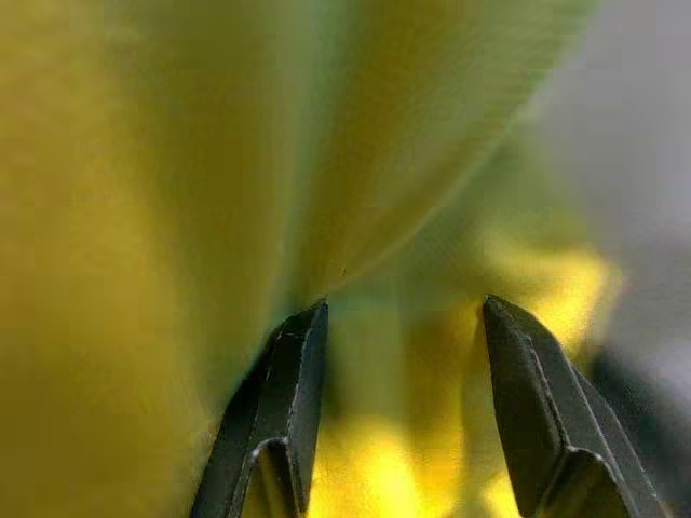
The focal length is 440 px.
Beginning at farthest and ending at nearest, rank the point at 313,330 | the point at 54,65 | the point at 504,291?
the point at 504,291
the point at 313,330
the point at 54,65

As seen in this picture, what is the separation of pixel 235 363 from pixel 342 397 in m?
0.035

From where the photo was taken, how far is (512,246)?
106mm

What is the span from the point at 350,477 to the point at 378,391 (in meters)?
0.020

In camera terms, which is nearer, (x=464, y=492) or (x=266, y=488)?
(x=266, y=488)

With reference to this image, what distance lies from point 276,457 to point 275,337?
0.067 feet

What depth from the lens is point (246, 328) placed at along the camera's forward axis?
7.5cm

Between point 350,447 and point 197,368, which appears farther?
point 350,447

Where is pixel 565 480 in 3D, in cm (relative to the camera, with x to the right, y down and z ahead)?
(3.4, 3.5, 6.8)

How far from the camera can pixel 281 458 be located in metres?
0.066

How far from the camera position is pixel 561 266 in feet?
0.369

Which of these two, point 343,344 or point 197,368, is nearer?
point 197,368

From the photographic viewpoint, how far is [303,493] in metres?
0.071

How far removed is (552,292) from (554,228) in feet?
0.055

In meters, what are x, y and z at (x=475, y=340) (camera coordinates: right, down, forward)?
(0.030, 0.020, 0.103)

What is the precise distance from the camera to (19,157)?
0.060 meters

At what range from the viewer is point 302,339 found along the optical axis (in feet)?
0.256

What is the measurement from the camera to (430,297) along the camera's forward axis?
0.103 m

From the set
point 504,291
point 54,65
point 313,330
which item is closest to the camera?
point 54,65

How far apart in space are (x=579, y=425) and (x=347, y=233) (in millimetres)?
51

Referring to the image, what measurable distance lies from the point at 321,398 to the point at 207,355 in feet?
0.096

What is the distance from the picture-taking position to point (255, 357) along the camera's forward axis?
0.074 m

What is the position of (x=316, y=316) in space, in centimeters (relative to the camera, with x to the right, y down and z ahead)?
(-0.6, 1.2, 8.6)
